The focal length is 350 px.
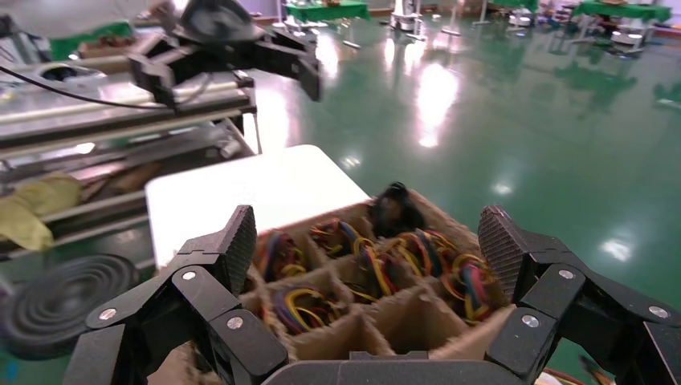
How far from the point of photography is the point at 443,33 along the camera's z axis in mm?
5668

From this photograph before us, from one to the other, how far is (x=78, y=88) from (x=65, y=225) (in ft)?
1.768

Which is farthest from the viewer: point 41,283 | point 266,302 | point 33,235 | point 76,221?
point 76,221

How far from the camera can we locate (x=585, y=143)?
8.862 ft

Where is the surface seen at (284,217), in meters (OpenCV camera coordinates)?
(-0.150, 0.056, 0.907)

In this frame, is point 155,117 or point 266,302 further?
point 155,117

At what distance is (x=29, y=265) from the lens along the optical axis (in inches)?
58.86

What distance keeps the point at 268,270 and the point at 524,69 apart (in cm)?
463.1

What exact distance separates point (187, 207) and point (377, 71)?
3.614 m

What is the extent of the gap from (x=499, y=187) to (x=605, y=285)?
2.364m

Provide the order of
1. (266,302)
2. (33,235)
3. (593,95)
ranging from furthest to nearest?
(593,95) → (33,235) → (266,302)

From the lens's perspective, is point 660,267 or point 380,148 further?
point 380,148

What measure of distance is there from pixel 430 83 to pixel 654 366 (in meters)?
4.012

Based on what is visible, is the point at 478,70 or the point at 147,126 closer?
the point at 147,126

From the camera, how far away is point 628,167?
2.432 metres

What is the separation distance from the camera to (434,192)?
2217 mm

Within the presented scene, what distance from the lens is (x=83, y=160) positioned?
1.677 metres

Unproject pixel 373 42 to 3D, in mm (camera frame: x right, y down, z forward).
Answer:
(456, -2265, 5150)

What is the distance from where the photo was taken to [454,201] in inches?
84.47

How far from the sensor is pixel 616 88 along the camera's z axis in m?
3.667

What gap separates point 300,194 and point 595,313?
92.1 cm

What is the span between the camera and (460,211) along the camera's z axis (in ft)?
6.798

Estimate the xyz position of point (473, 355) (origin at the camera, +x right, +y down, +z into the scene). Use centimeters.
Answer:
(13.3, 16.3, 35.6)
